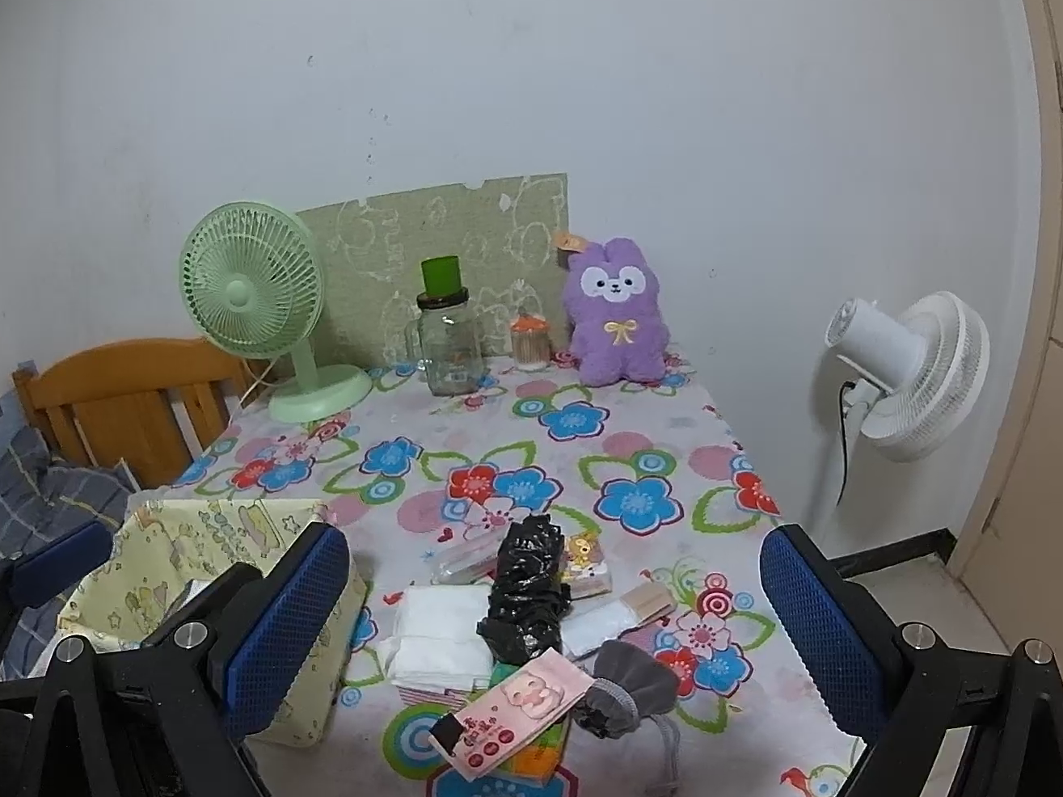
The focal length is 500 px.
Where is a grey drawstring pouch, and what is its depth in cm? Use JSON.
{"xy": [636, 688], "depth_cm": 24.7}
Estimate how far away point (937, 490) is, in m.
1.006
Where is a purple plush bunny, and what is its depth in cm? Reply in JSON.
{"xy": [618, 341], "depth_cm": 66.3}
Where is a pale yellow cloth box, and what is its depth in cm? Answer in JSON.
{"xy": [169, 541], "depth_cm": 32.7}
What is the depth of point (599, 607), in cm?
32.5
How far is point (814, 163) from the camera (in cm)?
69.2
